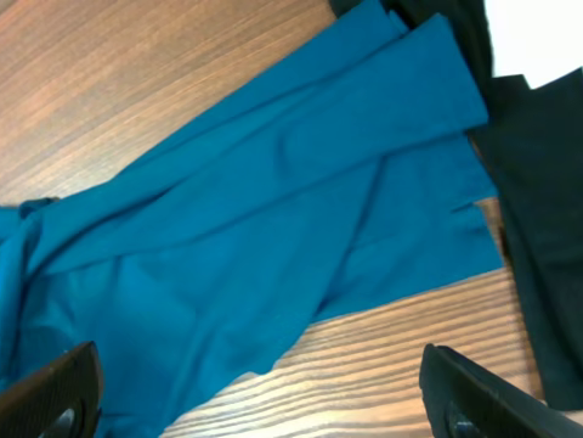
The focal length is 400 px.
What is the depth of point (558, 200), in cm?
29.5
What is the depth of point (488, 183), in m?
0.322
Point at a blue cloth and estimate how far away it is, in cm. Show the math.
Position in the image: (293, 214)
Opposite edges: (174, 134), (281, 354)
Span in pixels = sqrt((281 - 174)^2 + (354 - 134)^2) = 245 px
Actual span ≈ 24.8 cm
Distance = focal length * actual span / span in pixels = 400 * 24.8 / 245 = 40.5 cm
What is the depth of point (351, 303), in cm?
35.5
